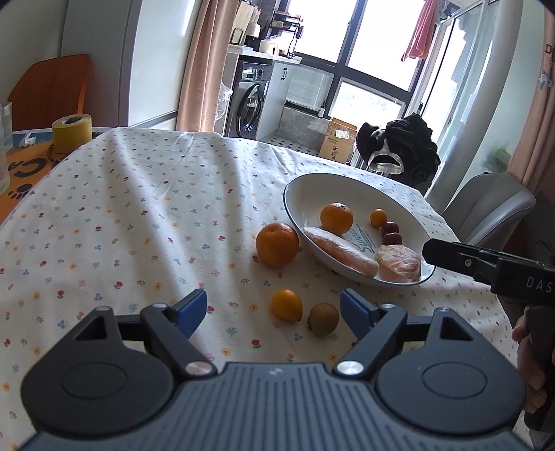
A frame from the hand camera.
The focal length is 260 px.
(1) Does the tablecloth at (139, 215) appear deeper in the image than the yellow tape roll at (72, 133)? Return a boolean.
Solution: false
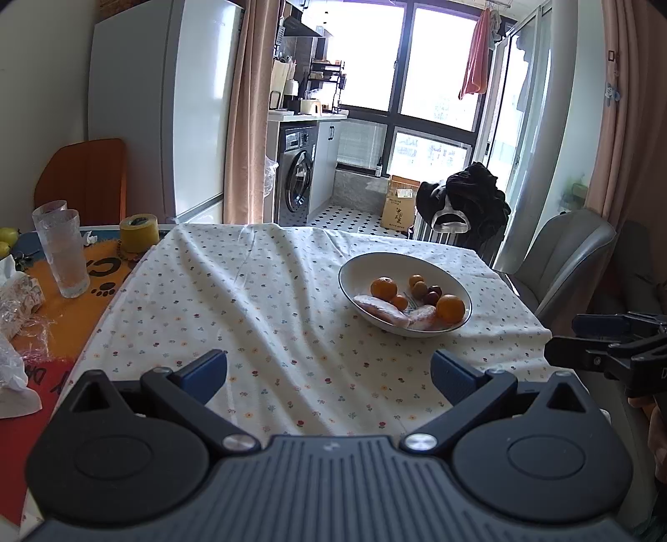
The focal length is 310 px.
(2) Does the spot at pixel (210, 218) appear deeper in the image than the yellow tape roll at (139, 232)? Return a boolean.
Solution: true
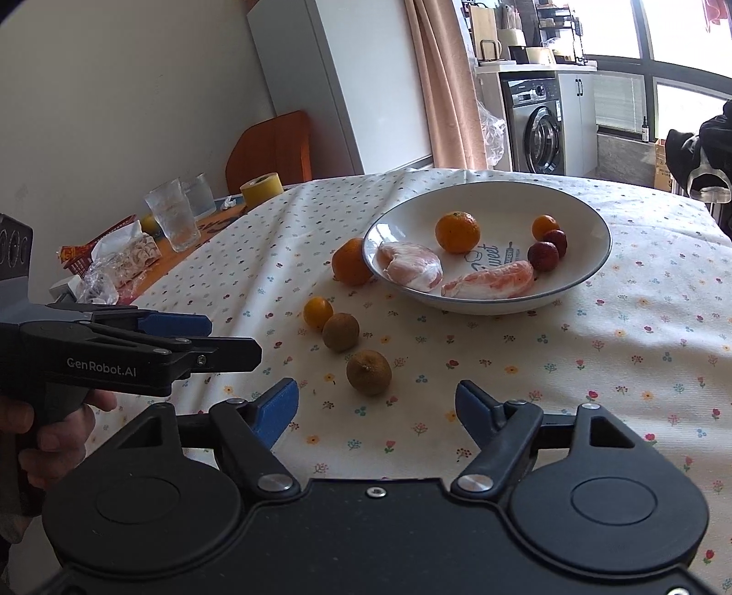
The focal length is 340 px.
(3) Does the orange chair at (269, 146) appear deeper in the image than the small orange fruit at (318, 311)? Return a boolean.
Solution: true
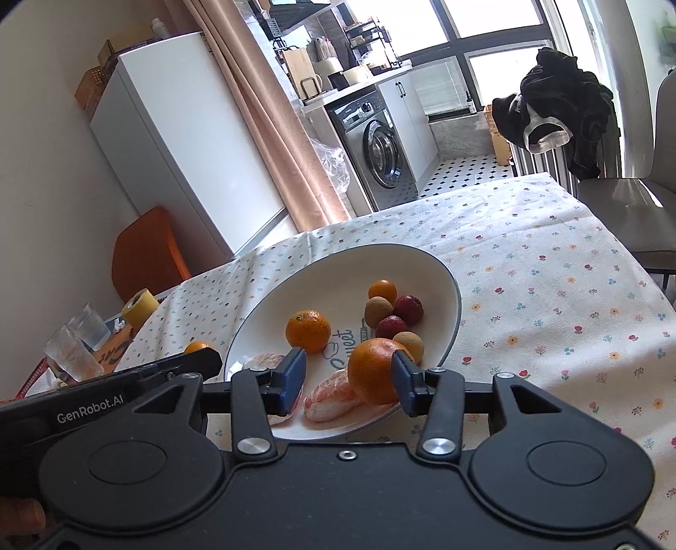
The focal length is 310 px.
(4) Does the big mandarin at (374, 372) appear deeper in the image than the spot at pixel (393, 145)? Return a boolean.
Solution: false
